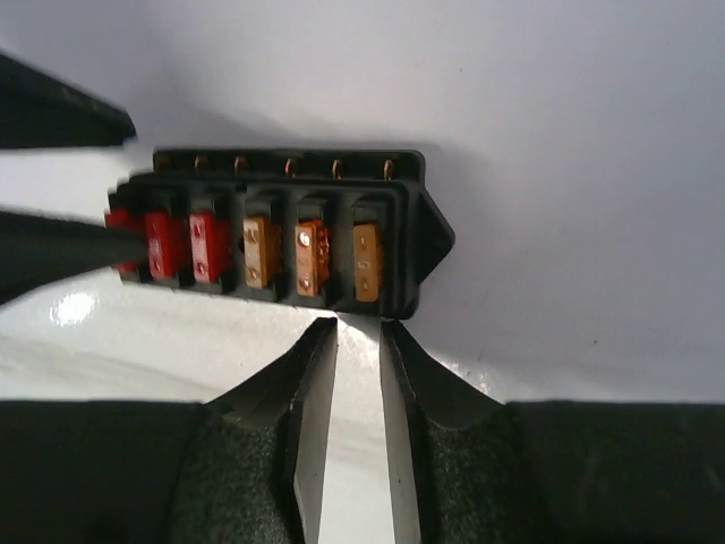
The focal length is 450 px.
From where the picture was taken, the surface at x=31, y=42 is about 17 cm away.
The surface at x=276, y=281 and the surface at x=629, y=461 are 11 cm apart.
The distance between the lens and the surface at x=629, y=461 is 3 cm.
Of the surface at x=186, y=305 and the surface at x=152, y=271, the one with the larger depth is the surface at x=186, y=305.
The range from the camera to the surface at x=612, y=102 is 12 cm.
The depth at the surface at x=276, y=281 is 13 cm.
By my estimate, the surface at x=484, y=92 is 13 cm from the camera.
